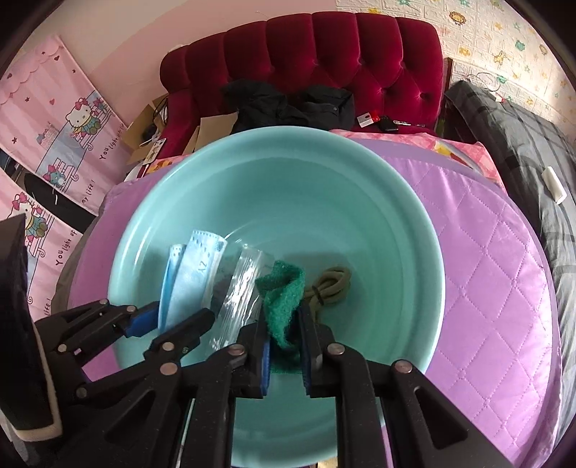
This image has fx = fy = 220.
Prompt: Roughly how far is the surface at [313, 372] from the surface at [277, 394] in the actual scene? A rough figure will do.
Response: 13cm

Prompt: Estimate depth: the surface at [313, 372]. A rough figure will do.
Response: 7cm

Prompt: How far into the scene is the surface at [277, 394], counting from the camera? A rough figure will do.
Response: 17cm

